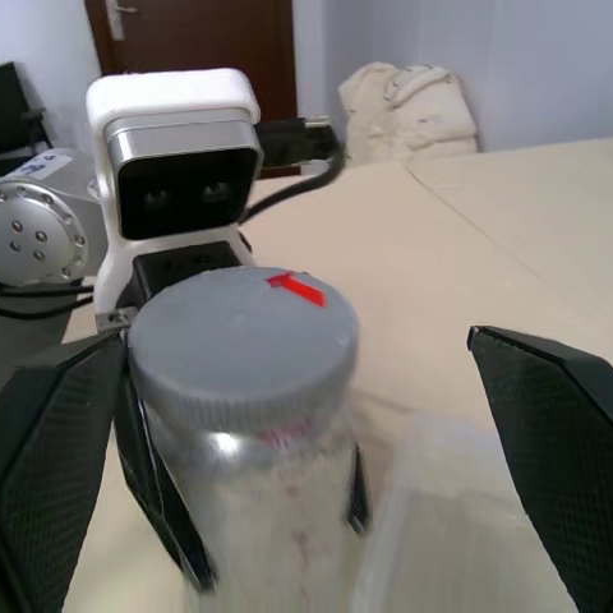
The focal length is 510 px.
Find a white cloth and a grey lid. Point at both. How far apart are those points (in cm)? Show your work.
White cloth: pixel (408, 114), depth ≈ 111.3 cm
Grey lid: pixel (235, 354), depth ≈ 9.6 cm
Difference across the image ≈ 54.7 cm
Depth difference = 111.3 - 9.6 = 101.7 cm
Total distance = √(difference across the image² + depth difference²) = √(54.7² + 101.7²) = 115.5 cm
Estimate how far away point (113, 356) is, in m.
0.091
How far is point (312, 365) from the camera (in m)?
0.092
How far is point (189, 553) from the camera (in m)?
0.113
